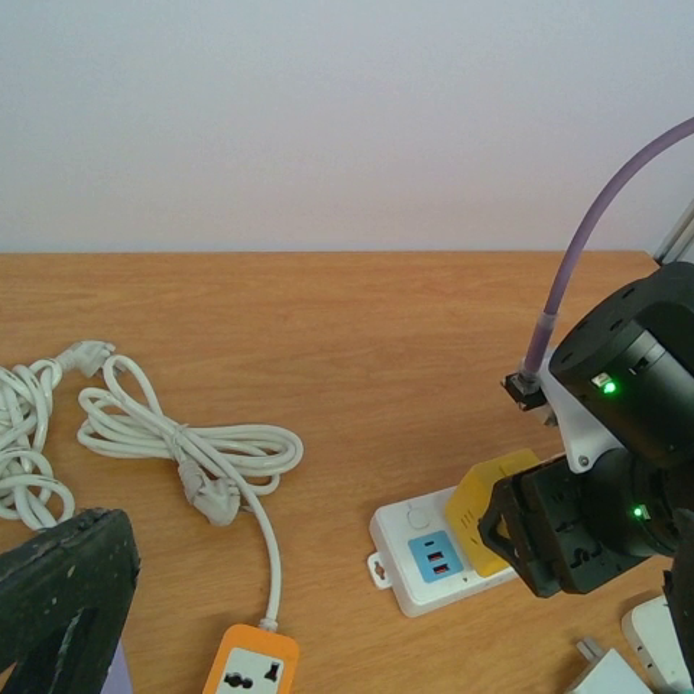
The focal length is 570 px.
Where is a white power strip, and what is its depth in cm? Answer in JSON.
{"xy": [420, 560], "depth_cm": 41.4}
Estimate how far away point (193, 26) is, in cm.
47.2
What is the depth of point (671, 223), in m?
0.88
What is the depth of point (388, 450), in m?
0.51
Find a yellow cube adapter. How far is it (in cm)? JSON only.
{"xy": [467, 502], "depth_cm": 39.7}
